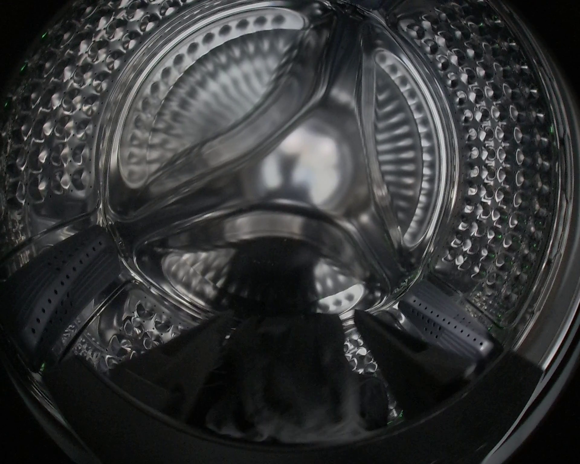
pixel x=148, y=230 depth value: 15 cm
pixel x=157, y=246 range from camera: 16 cm
distance from camera to pixel x=361, y=300: 23 cm
pixel x=380, y=305 to pixel x=361, y=300 straight line: 5 cm
pixel x=376, y=303 depth value: 23 cm
camera range to pixel x=374, y=307: 23 cm
